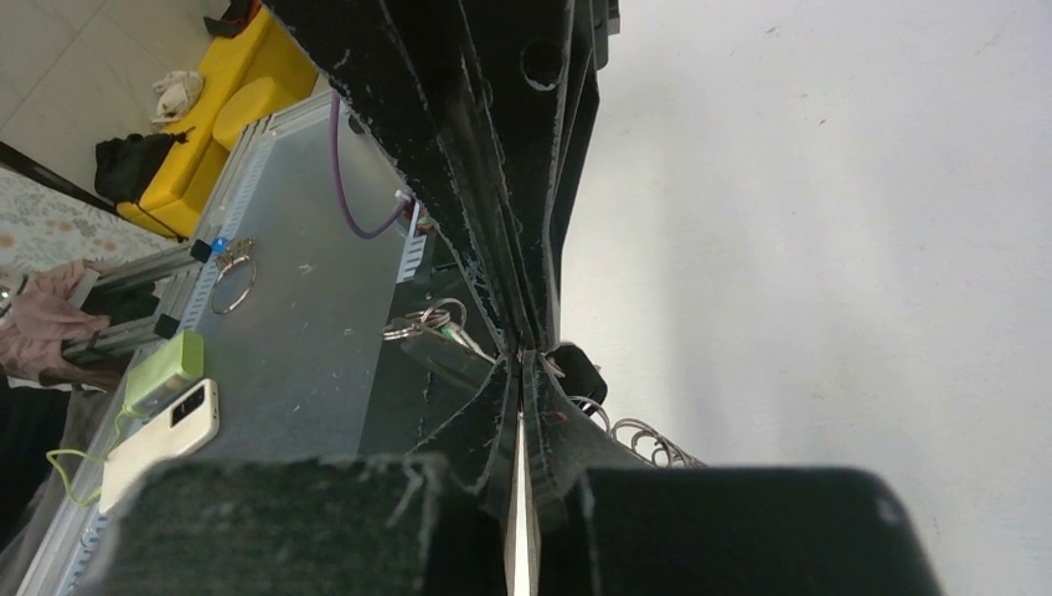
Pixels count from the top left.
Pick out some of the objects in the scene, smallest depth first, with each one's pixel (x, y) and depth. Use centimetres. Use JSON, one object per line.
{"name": "white power bank", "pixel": [185, 426], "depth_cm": 58.0}
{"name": "green box", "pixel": [166, 374], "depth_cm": 61.7}
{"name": "pink cloth", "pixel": [36, 325], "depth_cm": 77.7}
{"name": "black bag", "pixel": [125, 168], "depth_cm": 216.0}
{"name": "yellow plastic stool", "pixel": [259, 98], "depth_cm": 219.9}
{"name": "white cloth", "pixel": [179, 91], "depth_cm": 237.8}

